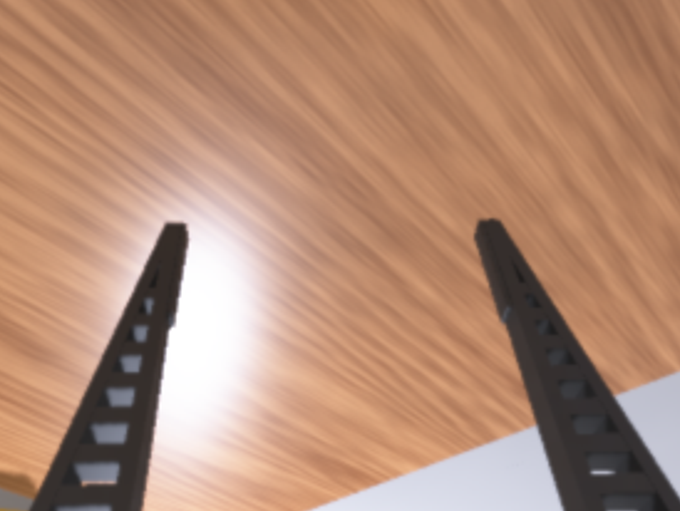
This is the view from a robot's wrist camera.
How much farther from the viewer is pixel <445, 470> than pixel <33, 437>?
Around 0.059 metres deeper.
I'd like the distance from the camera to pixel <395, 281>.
I'd estimate 0.228 metres.
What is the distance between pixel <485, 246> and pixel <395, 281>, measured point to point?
It comes to 0.096 metres.
